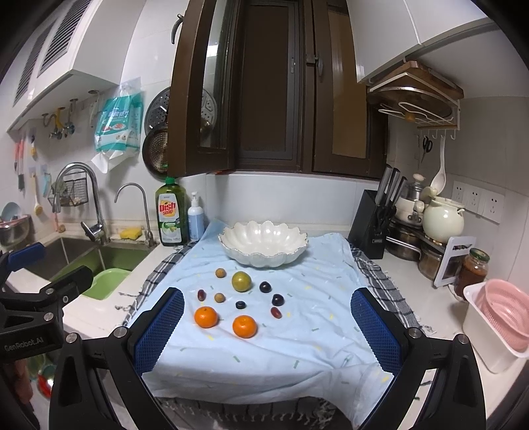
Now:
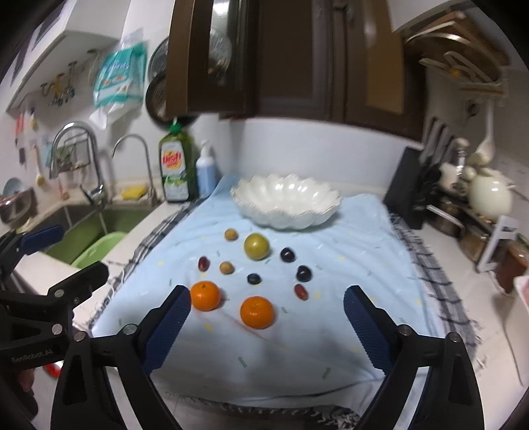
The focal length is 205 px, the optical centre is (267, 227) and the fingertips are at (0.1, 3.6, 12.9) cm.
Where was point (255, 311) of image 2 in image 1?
[244, 324]
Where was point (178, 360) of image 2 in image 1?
[189, 361]
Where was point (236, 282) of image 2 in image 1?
[227, 308]
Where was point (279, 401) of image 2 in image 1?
[266, 394]
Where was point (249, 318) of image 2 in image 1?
[239, 330]
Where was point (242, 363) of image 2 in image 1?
[236, 360]
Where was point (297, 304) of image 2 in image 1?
[273, 320]
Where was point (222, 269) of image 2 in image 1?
[216, 298]
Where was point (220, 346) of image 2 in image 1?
[220, 349]
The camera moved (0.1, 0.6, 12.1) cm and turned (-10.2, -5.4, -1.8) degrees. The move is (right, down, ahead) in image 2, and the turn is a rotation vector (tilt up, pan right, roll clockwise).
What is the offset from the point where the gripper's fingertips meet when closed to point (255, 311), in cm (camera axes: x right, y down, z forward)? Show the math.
Match in image 1: (244, 324)
Lens distortion: too large to triangulate
Depth by eye ≈ 23.4 cm
Right of the camera ≈ -1.4 cm
Down from the camera ≈ 10.2 cm
Offset = (right, down, depth) − fingertips = (-1.4, 10.2, 23.4) − (0.1, 3.6, 12.9) = (-1.5, 6.6, 10.5) cm
Would closing now pinch that exact spot? no
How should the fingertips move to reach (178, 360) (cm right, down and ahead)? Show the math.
Match in image 1: (189, 361)
Lens distortion: too large to triangulate
Depth by eye ≈ 18.7 cm
Right of the camera ≈ -10.5 cm
Down from the camera ≈ 15.6 cm
Offset = (right, down, depth) − fingertips = (-10.5, 15.6, 18.7) − (0.1, 3.6, 12.9) = (-10.6, 12.0, 5.8) cm
Would closing now pinch that exact spot? no
